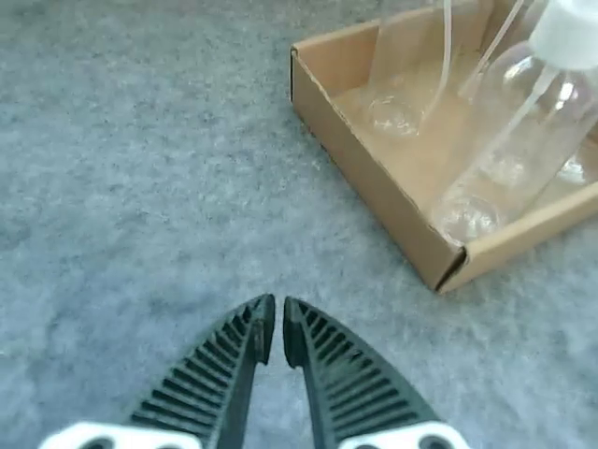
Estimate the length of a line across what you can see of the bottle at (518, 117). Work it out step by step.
True span ≈ 4.2 cm
Edge pixels: (480, 86), (566, 158)
Apparent span = √((566 - 480)² + (158 - 86)²) = 112 px
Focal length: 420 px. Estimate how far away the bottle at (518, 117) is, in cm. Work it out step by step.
Distance from the camera = focal length × true span / apparent span = 420 × 4.2 / 112 = 15.8 cm
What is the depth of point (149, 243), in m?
0.21
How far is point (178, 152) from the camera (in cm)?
24.1
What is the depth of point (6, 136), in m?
0.24
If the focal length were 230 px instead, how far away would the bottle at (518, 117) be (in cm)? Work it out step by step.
Distance from the camera = focal length × true span / apparent span = 230 × 4.2 / 112 = 8.6 cm
